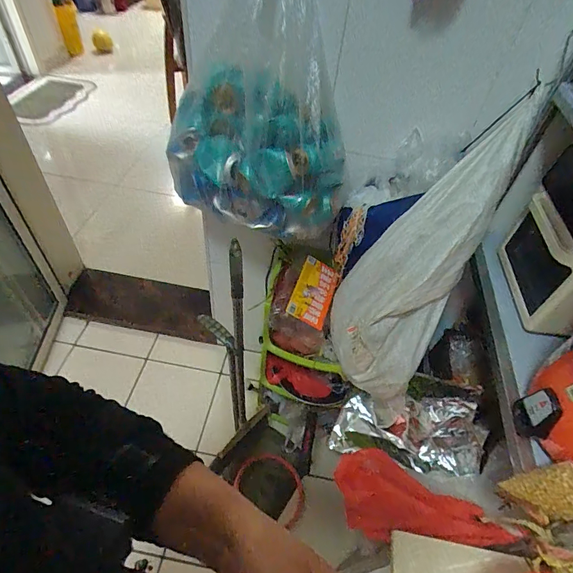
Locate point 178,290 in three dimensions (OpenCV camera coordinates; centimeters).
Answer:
(-47.7, 1.6, 167.3)

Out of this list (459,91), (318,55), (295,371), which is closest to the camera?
(318,55)

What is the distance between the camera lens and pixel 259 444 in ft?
4.38

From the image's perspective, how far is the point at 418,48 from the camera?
719mm

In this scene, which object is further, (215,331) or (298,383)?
(298,383)

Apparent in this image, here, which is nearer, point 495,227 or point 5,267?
point 495,227

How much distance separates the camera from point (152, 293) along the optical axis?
5.364 feet

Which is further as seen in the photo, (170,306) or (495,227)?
(170,306)

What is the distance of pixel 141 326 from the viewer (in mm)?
1571

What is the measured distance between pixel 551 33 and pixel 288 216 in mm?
546

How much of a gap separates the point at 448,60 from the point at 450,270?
399 millimetres

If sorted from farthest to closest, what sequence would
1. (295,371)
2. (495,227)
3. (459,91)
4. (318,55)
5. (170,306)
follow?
(170,306)
(295,371)
(495,227)
(459,91)
(318,55)

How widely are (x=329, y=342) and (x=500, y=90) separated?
631 mm

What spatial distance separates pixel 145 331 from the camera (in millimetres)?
1570

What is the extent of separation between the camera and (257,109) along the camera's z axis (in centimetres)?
66.7

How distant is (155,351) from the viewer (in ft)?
5.05

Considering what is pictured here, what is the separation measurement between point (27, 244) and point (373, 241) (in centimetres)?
116.2

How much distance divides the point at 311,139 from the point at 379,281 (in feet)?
1.04

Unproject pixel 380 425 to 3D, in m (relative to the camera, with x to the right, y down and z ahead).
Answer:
(0.249, 0.370, 1.005)

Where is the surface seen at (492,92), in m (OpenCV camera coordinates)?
(0.396, -0.373, 0.728)

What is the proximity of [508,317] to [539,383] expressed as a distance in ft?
0.88

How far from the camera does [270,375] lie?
1.16m

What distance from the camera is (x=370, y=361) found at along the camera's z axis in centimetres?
82.7
